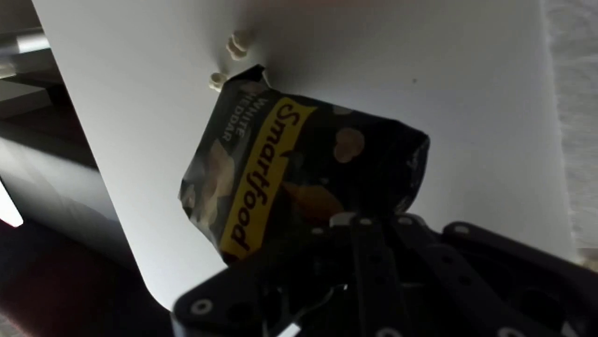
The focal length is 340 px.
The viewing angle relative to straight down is 42°.
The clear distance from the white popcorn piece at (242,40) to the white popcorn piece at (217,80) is 4.1 cm.
